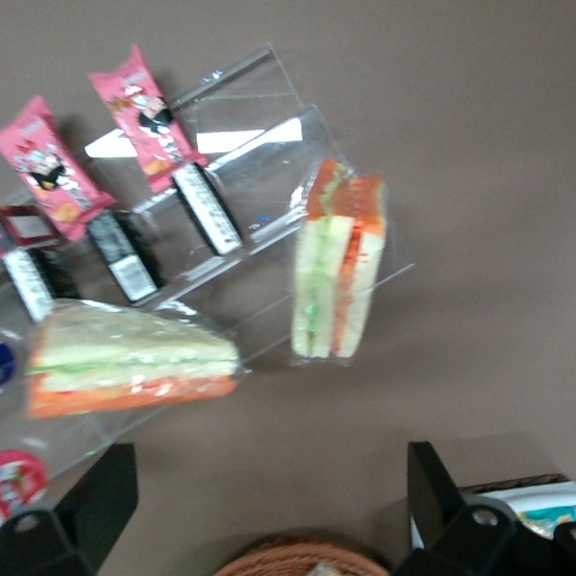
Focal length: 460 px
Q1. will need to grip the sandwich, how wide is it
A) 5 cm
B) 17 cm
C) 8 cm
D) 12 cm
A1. A

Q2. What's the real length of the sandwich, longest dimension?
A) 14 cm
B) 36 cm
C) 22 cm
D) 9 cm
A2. A

